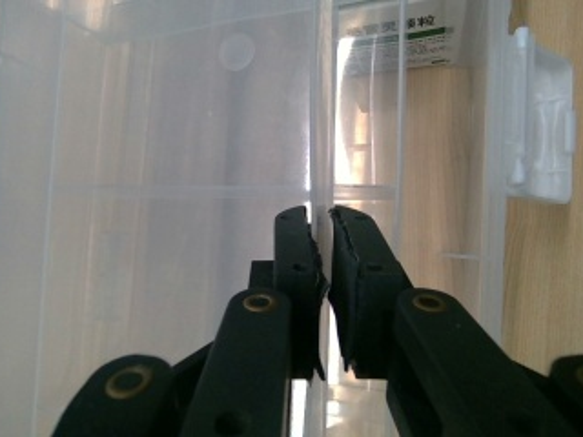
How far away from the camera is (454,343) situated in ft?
0.21

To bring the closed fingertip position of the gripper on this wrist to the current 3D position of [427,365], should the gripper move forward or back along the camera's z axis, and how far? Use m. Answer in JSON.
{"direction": "back", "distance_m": 0.053}

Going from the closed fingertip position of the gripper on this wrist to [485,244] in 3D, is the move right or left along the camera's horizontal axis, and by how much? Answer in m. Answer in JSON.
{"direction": "right", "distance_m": 0.071}

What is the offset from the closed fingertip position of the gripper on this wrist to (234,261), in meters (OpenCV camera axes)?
(-0.033, 0.013, 0.073)

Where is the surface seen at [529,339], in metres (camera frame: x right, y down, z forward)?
(0.138, 0.071, 0.233)

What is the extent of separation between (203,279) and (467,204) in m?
0.17

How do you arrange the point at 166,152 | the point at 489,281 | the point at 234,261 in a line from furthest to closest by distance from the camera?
the point at 166,152 > the point at 234,261 > the point at 489,281

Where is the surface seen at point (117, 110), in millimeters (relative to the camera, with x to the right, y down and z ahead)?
(-97, -61, 217)

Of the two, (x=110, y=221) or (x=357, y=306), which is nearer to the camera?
(x=357, y=306)

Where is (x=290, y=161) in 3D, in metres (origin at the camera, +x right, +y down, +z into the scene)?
(-0.001, -0.026, 0.182)

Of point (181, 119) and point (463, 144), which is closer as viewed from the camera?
point (181, 119)

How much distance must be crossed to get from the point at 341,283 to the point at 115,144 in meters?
0.17

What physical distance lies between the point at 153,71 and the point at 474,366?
21.2cm

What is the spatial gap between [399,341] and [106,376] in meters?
0.05

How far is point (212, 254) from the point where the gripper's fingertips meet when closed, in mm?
91

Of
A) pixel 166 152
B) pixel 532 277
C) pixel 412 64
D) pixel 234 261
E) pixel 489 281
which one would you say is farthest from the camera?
pixel 412 64

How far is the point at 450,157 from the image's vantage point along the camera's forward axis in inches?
10.04

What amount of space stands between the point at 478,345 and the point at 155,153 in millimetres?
187

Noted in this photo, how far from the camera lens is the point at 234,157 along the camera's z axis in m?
0.19

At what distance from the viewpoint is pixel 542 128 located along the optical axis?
0.615 feet

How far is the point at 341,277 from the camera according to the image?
9.2 cm

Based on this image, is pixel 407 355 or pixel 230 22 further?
pixel 230 22

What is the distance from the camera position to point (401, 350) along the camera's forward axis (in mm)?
72

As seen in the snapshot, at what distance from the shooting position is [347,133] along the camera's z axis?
274mm

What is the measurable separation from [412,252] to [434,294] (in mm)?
190

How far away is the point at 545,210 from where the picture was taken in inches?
9.22

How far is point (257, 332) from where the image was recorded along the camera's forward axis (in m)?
0.07
